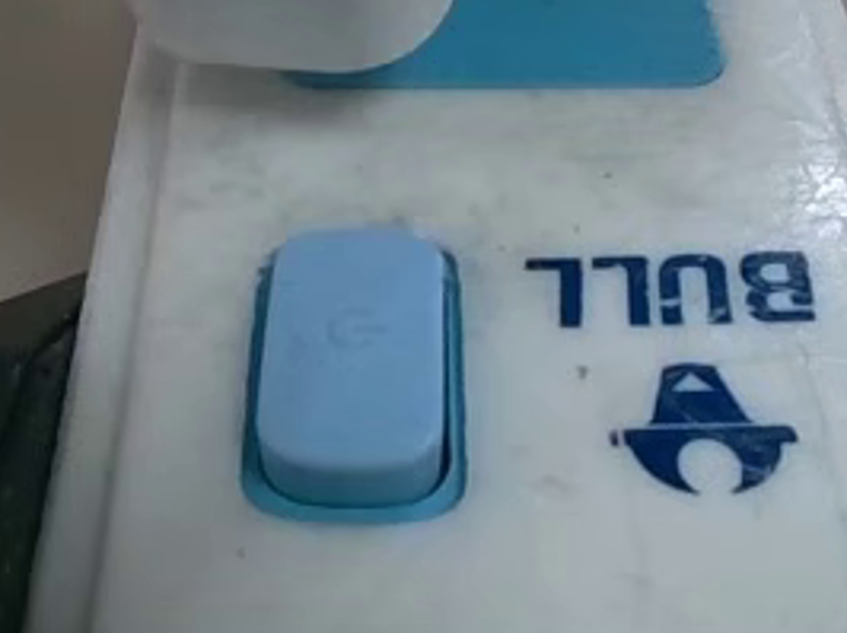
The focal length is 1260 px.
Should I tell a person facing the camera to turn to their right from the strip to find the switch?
yes

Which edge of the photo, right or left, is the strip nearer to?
right

